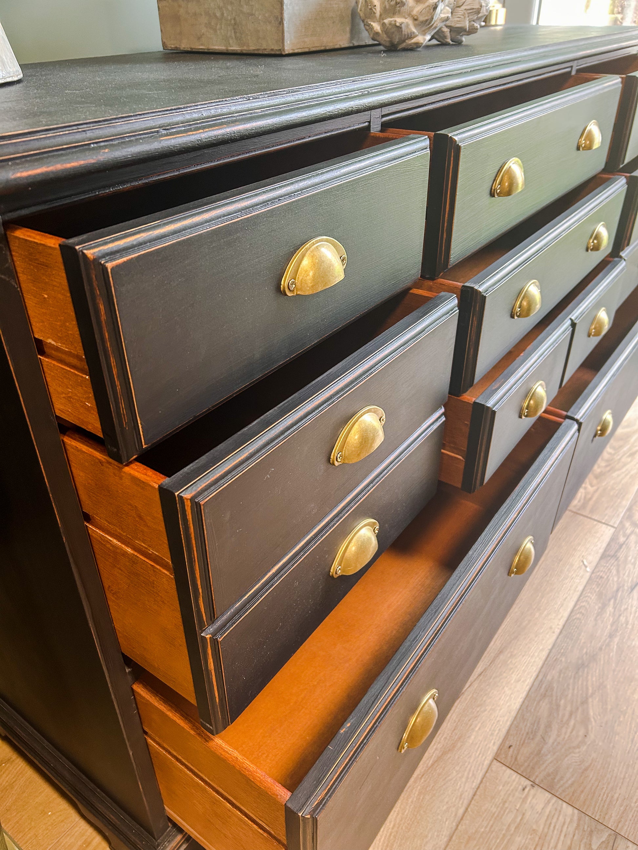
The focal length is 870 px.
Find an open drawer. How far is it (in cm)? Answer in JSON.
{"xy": [270, 502], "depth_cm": 76.0}
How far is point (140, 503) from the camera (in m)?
0.713
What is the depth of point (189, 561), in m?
0.704
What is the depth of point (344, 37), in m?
1.137
